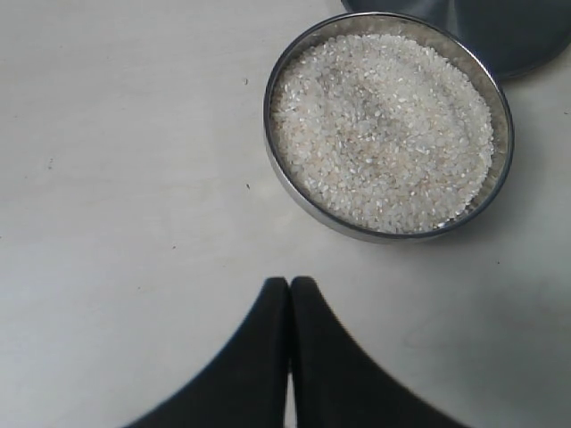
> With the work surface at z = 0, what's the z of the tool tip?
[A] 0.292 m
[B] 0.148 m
[B] 0.148 m
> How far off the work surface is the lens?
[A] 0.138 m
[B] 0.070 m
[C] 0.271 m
[C] 0.271 m
